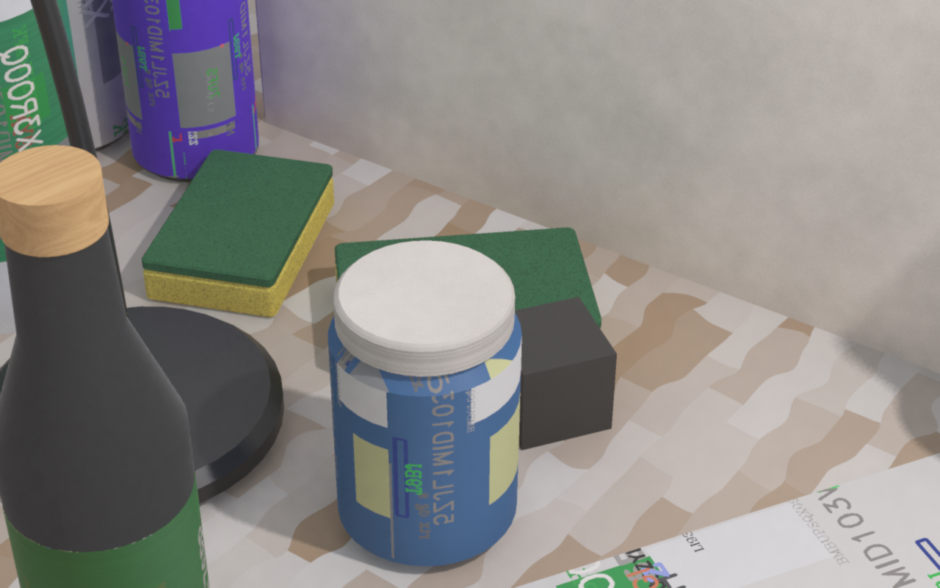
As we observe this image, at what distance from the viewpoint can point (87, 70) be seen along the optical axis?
2.882 ft

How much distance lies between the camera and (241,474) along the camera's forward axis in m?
0.706

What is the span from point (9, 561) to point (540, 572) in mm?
207

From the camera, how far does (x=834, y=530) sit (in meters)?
0.692

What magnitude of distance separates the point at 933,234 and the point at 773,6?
118mm

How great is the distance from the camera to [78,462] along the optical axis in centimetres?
50.5

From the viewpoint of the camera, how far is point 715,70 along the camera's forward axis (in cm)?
75.4

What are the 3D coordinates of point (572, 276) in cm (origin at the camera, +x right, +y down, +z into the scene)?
(4.6, -0.8, 78.6)

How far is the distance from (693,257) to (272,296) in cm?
19.8

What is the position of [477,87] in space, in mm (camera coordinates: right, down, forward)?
(4, -100, 836)

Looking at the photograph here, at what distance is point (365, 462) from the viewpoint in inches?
25.40

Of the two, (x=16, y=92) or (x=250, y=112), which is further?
(x=250, y=112)

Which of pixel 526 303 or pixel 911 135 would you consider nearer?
pixel 911 135

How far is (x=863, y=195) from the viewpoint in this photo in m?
0.744

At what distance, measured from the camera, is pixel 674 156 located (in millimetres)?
791

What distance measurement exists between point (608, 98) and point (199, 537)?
32.7 centimetres

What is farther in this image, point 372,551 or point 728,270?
point 728,270
